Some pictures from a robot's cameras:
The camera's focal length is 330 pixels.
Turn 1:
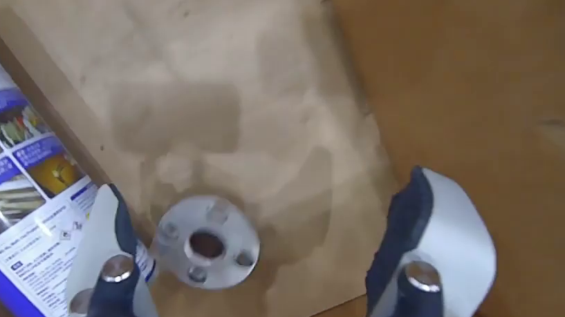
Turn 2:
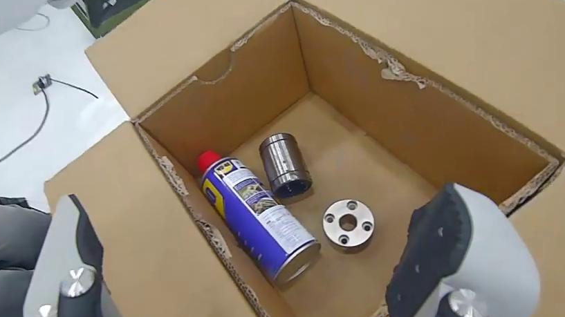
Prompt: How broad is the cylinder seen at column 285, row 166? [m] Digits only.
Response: 0.052

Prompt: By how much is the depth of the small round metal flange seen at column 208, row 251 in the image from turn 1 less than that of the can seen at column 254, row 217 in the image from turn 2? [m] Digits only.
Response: 0.183

